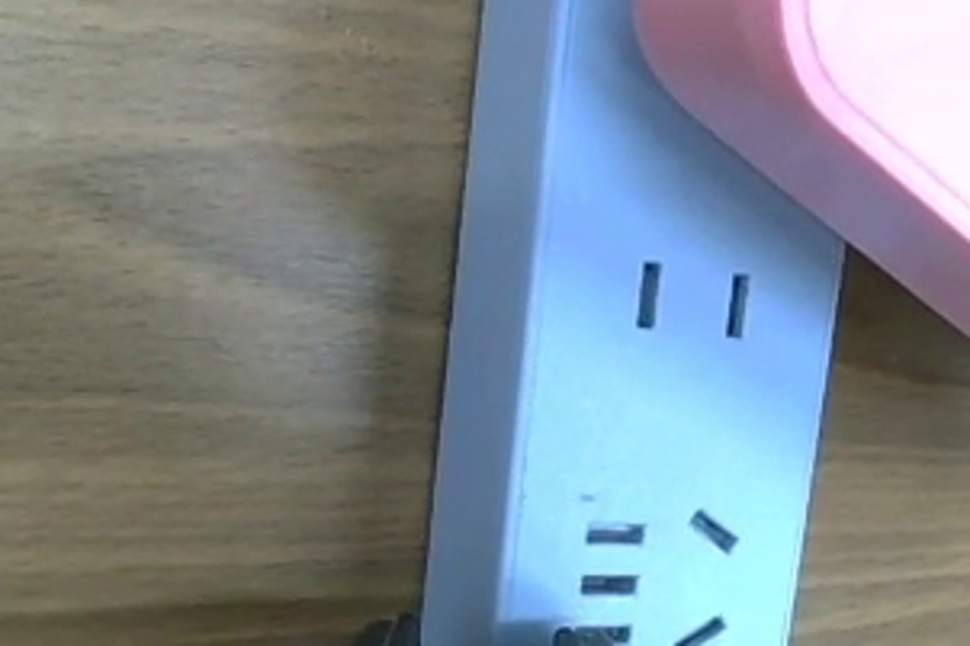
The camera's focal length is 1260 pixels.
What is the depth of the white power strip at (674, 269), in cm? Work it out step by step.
True span ~ 4.7 cm
Edge pixels: (459, 248), (836, 286)
Apparent span = sqrt((836 - 459)**2 + (286 - 248)**2) = 379 px
Depth = focal length * true span / apparent span = 1260 * 4.7 / 379 = 15.6 cm
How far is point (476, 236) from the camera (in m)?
0.16
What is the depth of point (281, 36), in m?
0.15
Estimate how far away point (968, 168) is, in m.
0.11
